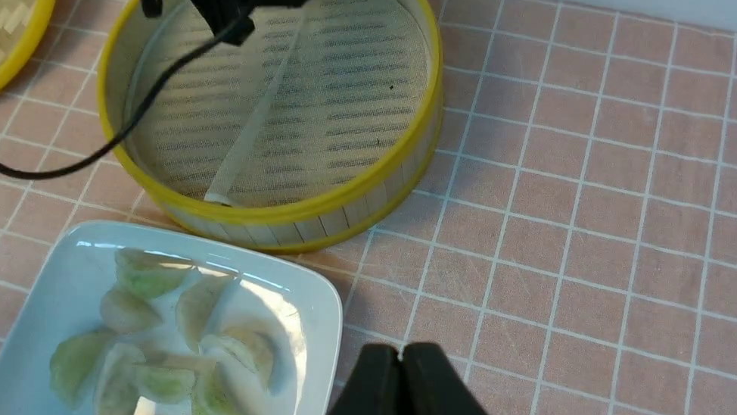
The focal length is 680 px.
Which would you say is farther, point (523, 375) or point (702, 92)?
point (702, 92)

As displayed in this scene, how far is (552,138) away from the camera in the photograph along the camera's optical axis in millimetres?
554

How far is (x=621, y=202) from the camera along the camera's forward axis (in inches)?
20.70

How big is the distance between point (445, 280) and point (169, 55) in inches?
11.58

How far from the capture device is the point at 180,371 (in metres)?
0.476

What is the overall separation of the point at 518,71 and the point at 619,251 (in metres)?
0.176

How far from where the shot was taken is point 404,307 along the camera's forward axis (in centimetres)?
50.7

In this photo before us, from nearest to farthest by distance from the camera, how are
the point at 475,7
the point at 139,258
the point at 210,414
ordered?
1. the point at 210,414
2. the point at 139,258
3. the point at 475,7

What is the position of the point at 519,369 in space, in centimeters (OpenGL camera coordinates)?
(10.6, -11.4, -47.9)

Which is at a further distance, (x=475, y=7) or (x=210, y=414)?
(x=475, y=7)

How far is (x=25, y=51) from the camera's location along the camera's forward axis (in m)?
0.599

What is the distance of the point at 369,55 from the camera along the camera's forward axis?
0.567 metres

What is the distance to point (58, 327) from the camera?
51.4 cm

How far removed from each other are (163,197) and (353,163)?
140mm

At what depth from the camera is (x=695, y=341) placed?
1.562 ft

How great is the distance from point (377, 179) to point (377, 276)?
0.264ft

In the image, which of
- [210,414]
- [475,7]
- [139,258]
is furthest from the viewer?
[475,7]

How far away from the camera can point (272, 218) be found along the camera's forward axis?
471 mm

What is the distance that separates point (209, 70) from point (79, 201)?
152 mm

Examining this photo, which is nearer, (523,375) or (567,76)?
(523,375)

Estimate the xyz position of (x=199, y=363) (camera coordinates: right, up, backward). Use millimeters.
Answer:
(-119, -110, -484)

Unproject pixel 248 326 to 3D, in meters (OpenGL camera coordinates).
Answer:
(-0.088, -0.087, -0.502)

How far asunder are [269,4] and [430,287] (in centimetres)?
24.2
